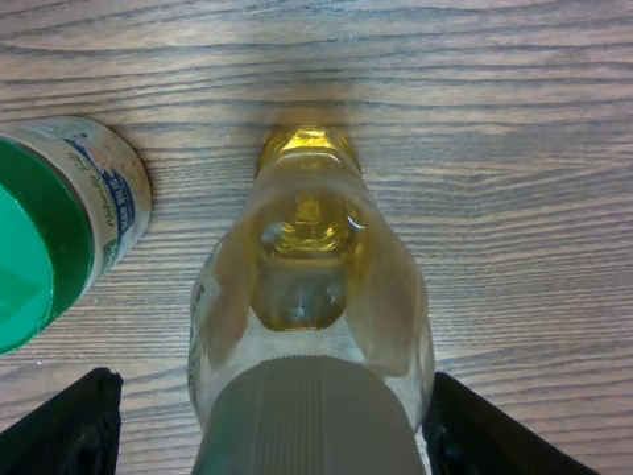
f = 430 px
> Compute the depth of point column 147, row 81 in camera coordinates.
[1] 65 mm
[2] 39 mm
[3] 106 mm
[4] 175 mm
[4] 175 mm
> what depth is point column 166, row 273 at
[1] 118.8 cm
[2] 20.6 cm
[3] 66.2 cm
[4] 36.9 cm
[2] 20.6 cm
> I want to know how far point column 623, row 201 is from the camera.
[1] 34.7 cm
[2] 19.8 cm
[2] 19.8 cm
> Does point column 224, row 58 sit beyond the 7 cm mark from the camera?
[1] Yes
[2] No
[1] Yes
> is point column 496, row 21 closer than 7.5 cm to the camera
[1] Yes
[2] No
[2] No
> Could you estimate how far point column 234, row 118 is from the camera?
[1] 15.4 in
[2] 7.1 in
[2] 7.1 in
